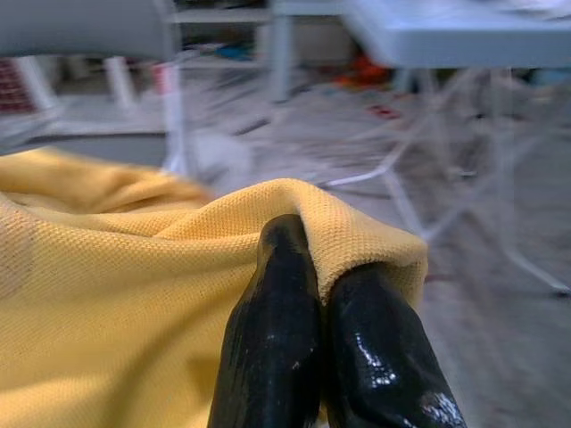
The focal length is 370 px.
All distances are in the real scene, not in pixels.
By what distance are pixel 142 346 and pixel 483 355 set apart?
101.0 centimetres

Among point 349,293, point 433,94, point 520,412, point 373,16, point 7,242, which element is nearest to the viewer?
point 349,293

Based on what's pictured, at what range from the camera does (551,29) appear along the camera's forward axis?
407mm

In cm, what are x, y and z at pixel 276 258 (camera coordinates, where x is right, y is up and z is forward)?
(-0.2, -0.8, 6.7)

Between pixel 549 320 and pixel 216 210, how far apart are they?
1.160m

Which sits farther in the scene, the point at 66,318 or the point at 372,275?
the point at 66,318

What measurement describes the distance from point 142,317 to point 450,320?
1.017m

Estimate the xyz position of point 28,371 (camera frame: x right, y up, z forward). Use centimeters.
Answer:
(-6.8, -4.1, 9.5)

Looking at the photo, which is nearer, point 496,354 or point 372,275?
point 372,275

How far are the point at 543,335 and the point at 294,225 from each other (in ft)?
3.698

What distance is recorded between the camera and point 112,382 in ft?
0.318

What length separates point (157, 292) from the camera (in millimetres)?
98

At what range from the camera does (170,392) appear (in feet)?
0.321

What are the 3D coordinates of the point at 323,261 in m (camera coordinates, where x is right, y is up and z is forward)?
(0.006, -0.009, 0.067)

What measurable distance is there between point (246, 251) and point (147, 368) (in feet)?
0.141

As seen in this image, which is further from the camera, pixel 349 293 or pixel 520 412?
pixel 520 412

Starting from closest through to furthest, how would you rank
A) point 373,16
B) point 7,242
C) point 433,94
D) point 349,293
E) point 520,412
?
point 349,293, point 7,242, point 373,16, point 520,412, point 433,94

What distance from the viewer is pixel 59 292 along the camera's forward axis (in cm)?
9.1

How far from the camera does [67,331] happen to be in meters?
0.095

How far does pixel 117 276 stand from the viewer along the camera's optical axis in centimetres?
9.3

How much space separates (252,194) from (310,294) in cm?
4.5

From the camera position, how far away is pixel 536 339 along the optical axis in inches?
36.69

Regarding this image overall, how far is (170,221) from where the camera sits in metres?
0.120
